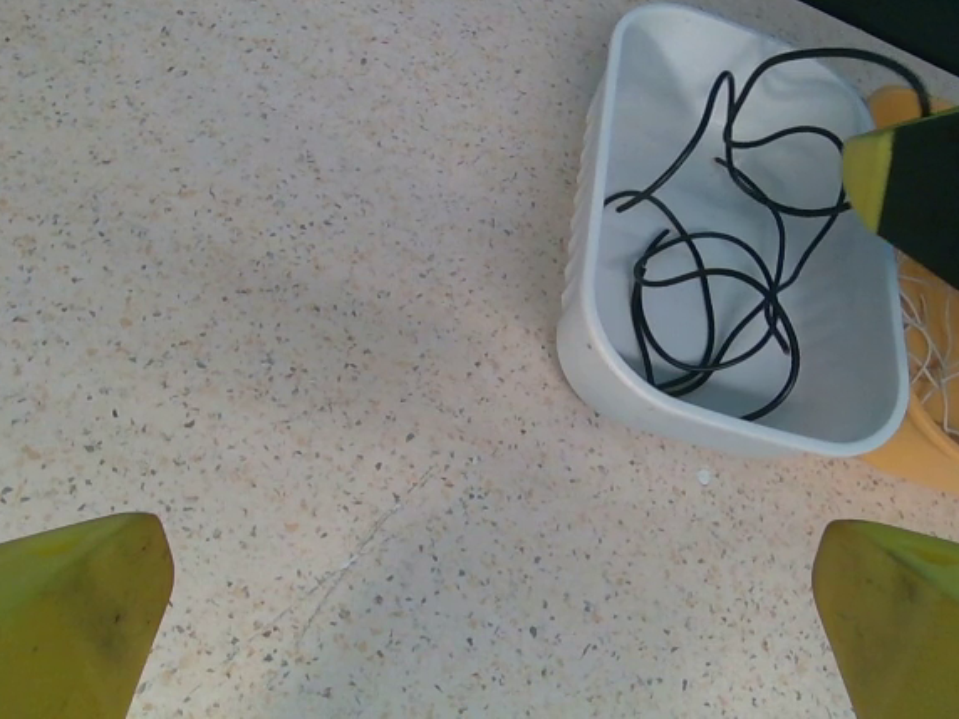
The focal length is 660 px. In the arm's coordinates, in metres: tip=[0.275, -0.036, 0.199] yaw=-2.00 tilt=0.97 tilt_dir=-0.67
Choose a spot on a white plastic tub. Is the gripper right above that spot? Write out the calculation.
White plastic tub: pixel (844, 408)
Spot straight below the gripper: (336, 603)
Error right in the image ≈ 0.225 m
Error up in the image ≈ 0.088 m
Image right, in the arm's axes = (cos(yaw), sin(yaw)) = (cos(-2.00), sin(-2.00)) = (-0.416, -0.909)
Image up, in the arm's axes = (-sin(yaw), cos(yaw)) = (0.909, -0.416)
Move = error right × image right + error up × image up = 0.225 × (-0.416, -0.909) + 0.088 × (0.909, -0.416) = (-0.014, -0.241) m
Target = tip + move = (0.275, -0.036) + (-0.014, -0.241) = (0.261, -0.277) m
Length of the move = √((-0.014)² + (-0.241)²) = 0.241 m
Lined up (within 0.02 m)? 0.241 ≥ 0.02, so no
